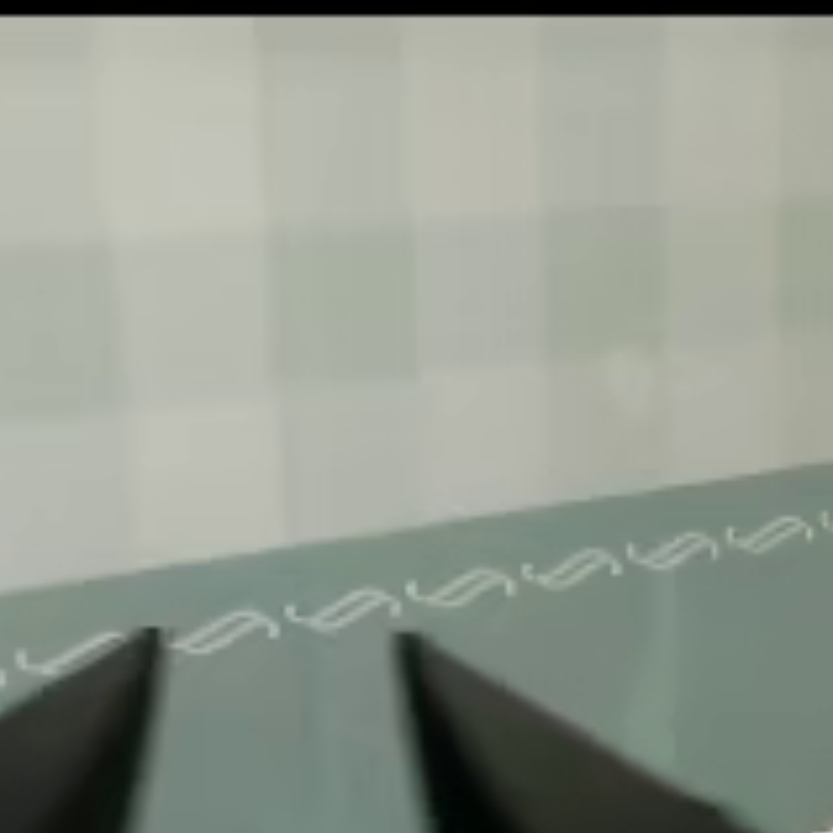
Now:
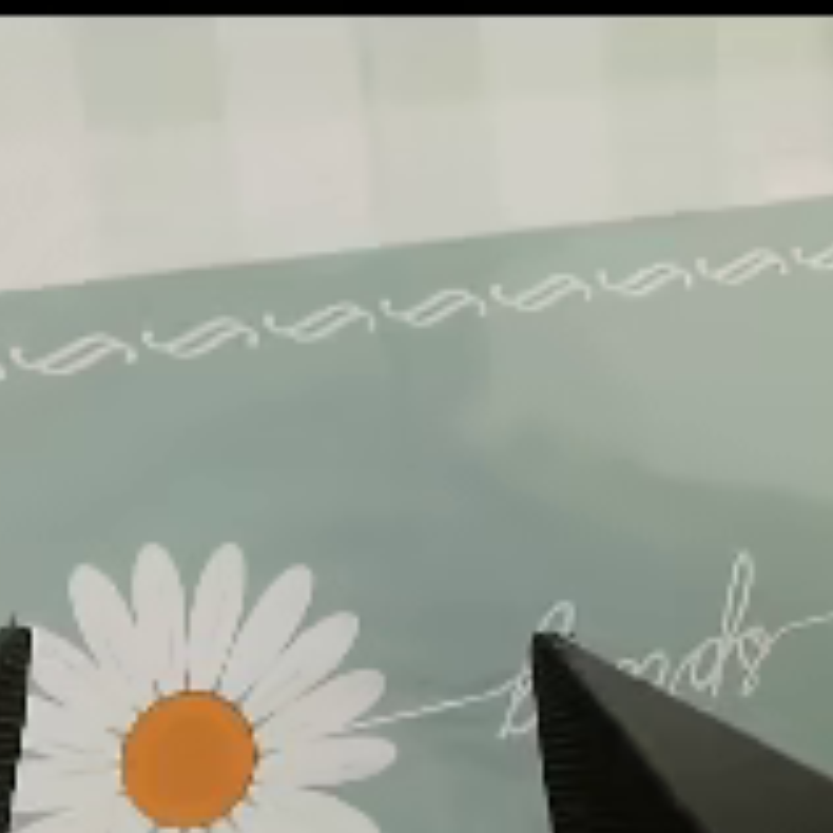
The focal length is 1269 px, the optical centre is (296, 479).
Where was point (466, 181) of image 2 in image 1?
[387, 473]
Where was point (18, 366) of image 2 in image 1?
out of view
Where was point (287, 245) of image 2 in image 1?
[185, 550]
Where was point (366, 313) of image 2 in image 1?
[268, 621]
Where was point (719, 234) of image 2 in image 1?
[651, 518]
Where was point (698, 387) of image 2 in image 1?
[615, 677]
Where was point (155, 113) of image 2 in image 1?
[44, 410]
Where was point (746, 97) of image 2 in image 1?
[691, 372]
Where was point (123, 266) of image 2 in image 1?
out of view
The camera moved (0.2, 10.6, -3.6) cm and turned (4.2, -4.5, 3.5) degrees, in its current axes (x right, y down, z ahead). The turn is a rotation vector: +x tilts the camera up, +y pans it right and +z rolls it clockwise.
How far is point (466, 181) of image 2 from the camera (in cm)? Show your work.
Match in image 1: (387, 473)
Lens distortion: small
Without the rotation = (387, 473) rotated by (-4.2, 4.5, -3.5) degrees = (491, 558)
Disparity in y = 558 - 181 = 377 px
Pixels from centre = 558 - 479 = 79 px
Depth = (focal length * move down - pixels from centre * move ahead) / disparity = (1269 * 10.6 - 79 * (-3.6)) / 377 = (13451.4 - (-284.4)) / 377 = 13735.8 / 377 = 36.4 cm
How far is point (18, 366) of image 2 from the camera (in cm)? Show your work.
Match in image 1: out of view, so can't triangulate
Depth by eye: about 33.0 cm
